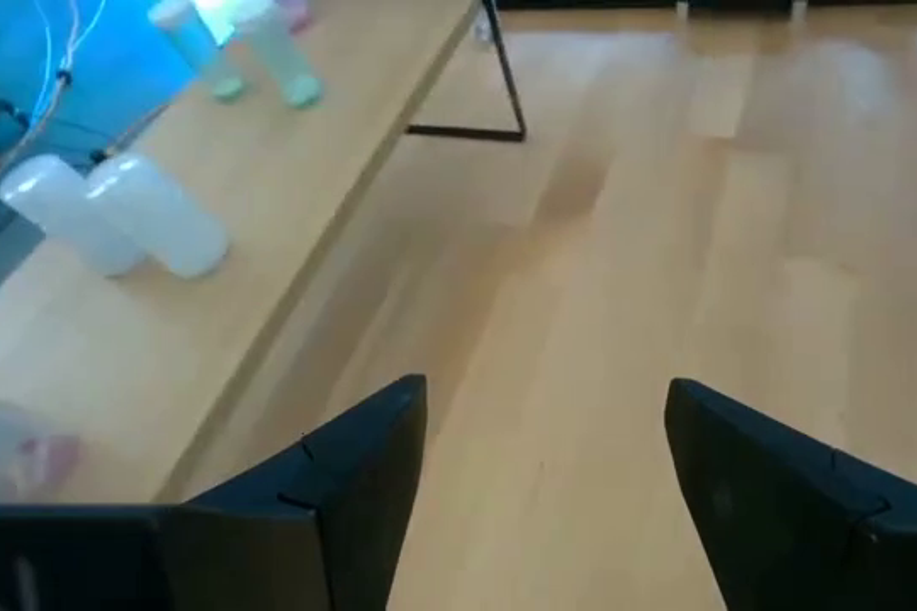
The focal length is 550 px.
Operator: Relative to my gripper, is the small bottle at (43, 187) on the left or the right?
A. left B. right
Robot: A
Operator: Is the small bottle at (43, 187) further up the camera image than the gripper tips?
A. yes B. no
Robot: A
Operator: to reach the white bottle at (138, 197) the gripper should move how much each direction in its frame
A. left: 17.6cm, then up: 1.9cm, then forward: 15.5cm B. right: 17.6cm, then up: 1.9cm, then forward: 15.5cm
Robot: A
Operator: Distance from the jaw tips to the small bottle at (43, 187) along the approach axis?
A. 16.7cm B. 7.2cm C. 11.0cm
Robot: A
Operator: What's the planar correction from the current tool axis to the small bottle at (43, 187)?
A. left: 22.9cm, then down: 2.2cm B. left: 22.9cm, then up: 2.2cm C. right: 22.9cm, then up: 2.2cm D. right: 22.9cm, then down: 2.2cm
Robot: B
